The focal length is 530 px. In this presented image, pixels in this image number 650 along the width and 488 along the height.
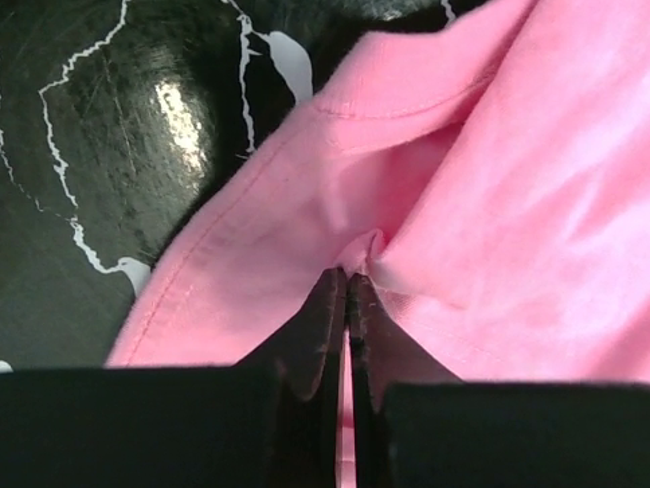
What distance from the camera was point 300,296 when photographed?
157 millimetres

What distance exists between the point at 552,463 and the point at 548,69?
0.365 feet

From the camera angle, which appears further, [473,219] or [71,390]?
[473,219]

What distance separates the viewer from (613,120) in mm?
129

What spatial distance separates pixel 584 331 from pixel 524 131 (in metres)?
0.080

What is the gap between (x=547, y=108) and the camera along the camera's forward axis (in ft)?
0.402

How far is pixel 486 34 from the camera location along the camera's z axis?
11.8 centimetres

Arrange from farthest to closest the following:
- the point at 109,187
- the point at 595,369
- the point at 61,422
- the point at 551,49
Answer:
the point at 595,369 > the point at 109,187 > the point at 551,49 > the point at 61,422

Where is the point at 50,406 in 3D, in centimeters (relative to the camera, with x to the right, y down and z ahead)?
(-1.7, 1.0, 3.4)

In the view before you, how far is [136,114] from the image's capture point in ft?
0.429

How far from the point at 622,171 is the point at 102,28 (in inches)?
5.36

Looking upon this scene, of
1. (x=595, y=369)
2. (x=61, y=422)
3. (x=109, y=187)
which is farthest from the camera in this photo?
(x=595, y=369)

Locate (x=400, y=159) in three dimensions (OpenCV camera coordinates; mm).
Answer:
(20, -22, 136)

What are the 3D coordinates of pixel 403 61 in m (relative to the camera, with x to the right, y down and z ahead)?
(0.018, -0.042, 0.118)

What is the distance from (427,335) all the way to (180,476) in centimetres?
14.1

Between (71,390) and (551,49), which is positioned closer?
(71,390)

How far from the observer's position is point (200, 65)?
5.00 inches

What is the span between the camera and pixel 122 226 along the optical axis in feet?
0.472

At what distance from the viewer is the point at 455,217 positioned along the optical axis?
129 millimetres

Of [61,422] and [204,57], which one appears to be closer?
[61,422]

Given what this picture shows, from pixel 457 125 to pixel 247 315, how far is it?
81mm

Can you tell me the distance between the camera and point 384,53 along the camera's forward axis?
0.116 m
